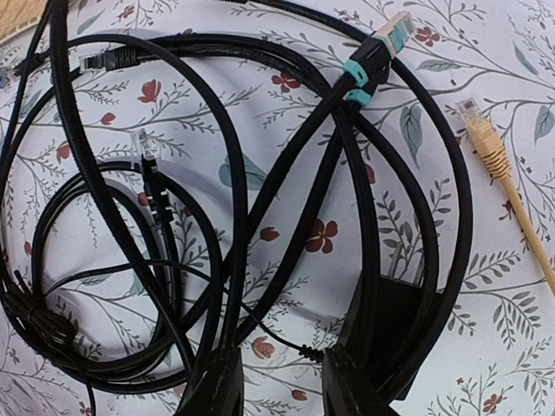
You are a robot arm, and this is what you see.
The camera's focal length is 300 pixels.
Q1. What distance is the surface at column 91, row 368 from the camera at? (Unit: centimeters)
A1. 12.9 centimeters

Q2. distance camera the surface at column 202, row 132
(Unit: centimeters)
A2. 14.7 centimeters

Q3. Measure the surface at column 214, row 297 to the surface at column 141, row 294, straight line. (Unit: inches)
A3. 1.8 inches

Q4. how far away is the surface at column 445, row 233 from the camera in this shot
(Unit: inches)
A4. 5.0 inches

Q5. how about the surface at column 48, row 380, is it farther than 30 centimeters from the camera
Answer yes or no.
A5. no

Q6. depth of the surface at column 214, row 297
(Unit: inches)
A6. 4.9 inches

